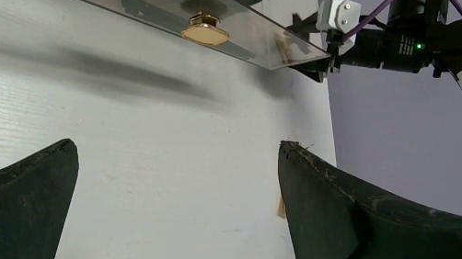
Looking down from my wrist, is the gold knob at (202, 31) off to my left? no
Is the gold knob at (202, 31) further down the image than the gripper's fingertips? no
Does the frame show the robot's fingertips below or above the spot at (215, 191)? above
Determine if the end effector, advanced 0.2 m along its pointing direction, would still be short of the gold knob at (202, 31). no
